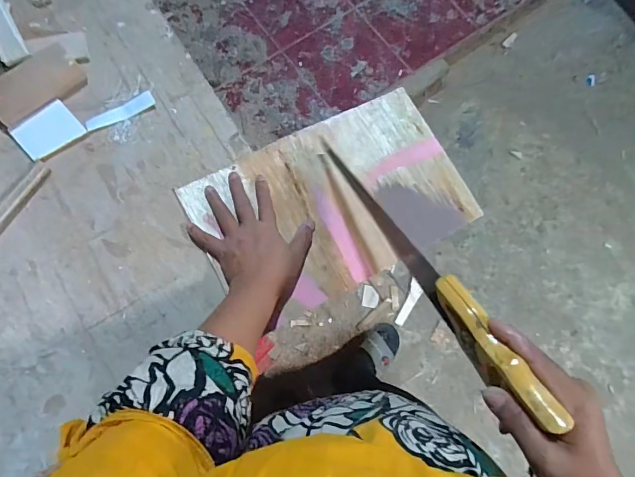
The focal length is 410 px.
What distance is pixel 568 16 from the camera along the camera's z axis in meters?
1.492

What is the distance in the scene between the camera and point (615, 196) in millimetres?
1377

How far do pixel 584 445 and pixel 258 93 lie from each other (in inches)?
45.75

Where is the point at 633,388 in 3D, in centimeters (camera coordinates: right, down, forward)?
(95.3, 45.2, 125.0)

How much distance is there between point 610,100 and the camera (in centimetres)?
145.8

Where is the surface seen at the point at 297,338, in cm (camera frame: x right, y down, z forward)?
(-6.0, 29.2, 119.6)

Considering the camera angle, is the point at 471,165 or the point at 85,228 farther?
the point at 471,165

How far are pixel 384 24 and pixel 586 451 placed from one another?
132.3cm

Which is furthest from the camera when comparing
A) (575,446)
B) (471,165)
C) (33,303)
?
(471,165)

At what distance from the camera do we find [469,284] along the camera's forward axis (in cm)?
129.4

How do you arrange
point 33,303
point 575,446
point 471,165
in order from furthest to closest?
1. point 471,165
2. point 33,303
3. point 575,446

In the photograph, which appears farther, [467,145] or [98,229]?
[467,145]

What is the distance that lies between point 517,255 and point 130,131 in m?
1.173

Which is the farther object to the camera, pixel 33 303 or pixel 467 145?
pixel 467 145

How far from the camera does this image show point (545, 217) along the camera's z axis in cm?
134.6

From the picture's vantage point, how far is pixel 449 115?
4.607 feet

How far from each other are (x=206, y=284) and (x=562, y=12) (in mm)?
1659

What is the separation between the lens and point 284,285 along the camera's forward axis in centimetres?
47.6

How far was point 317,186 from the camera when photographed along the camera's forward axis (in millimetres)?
559

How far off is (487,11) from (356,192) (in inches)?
46.48

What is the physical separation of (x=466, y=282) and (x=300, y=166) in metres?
0.924

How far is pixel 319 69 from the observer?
126.7 centimetres

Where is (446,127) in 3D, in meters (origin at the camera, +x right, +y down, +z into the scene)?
(0.435, -0.374, 1.388)
